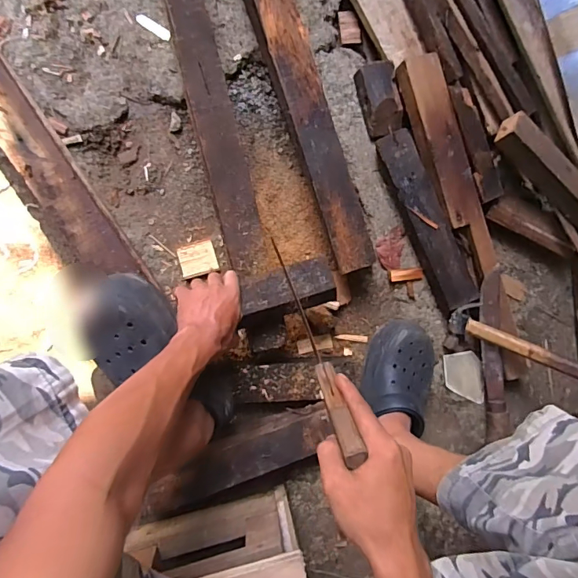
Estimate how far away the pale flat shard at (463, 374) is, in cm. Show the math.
Opposite edges: (471, 350), (471, 401)
Actual size ≈ 9.2 cm
Apparent size = 401 - 350 = 51 px
Focal length ≈ 440 px
Distance from the camera = focal length * actual size / apparent size = 440 * 9.2 / 51 = 79.4 cm
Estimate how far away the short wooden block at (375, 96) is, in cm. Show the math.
Opposite edges: (370, 63), (388, 134)
Actual size ≈ 12.5 cm
Apparent size = sqrt((388 - 370)^2 + (134 - 63)^2) = 73 px
Distance from the camera = focal length * actual size / apparent size = 440 * 12.5 / 73 = 75.3 cm
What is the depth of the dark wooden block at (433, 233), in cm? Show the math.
Opposite edges: (386, 135), (462, 307)
Actual size ≈ 32.3 cm
Apparent size = sqrt((462 - 386)^2 + (307 - 135)^2) = 188 px
Distance from the camera = focal length * actual size / apparent size = 440 * 32.3 / 188 = 75.6 cm
